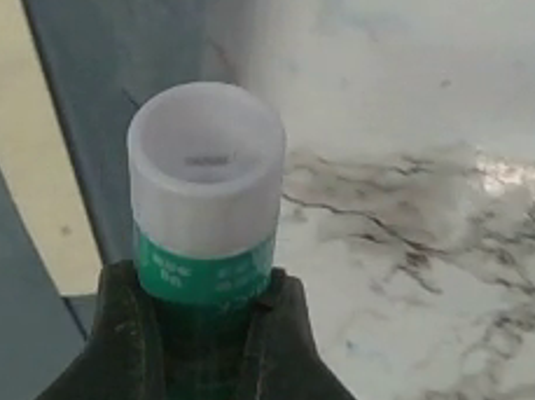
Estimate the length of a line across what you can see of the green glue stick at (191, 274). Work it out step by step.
True size ≈ 1.7 cm
Edges: (139, 274), (269, 274)
Size in pixels = 269 - 139 = 130 px
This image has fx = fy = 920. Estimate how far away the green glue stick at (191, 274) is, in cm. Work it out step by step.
Distance = focal length × true size / size in pixels = 920 × 1.7 / 130 = 12.0 cm
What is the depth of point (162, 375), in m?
0.099
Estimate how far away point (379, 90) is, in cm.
23.5
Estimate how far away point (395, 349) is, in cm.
25.9
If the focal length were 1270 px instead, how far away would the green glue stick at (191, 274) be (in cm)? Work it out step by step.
Distance = focal length × true size / size in pixels = 1270 × 1.7 / 130 = 16.6 cm
